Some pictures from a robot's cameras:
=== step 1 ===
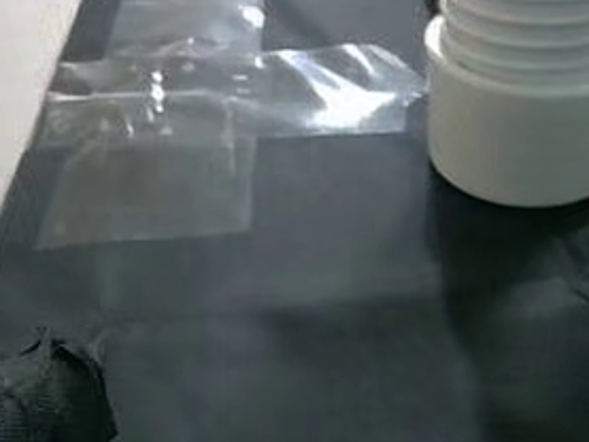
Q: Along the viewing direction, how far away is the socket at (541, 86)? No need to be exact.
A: Estimated at 20 centimetres.
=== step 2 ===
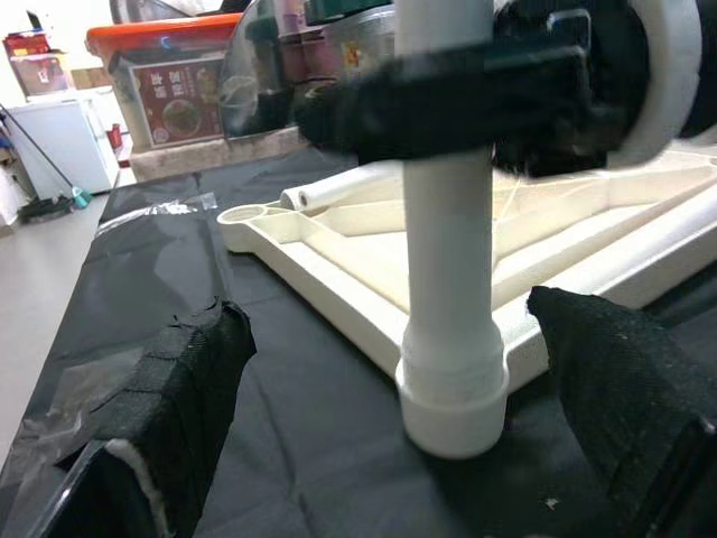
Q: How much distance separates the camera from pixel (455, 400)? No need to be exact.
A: Close to 18 centimetres.
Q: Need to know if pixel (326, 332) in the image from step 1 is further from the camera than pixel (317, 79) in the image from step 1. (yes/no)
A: no
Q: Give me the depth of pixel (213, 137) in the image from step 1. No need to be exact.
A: The depth is 26 centimetres.
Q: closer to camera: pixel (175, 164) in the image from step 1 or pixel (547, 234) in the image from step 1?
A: Pixel (547, 234) in the image from step 1.
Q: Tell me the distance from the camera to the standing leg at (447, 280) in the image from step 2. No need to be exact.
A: Close to 16 centimetres.
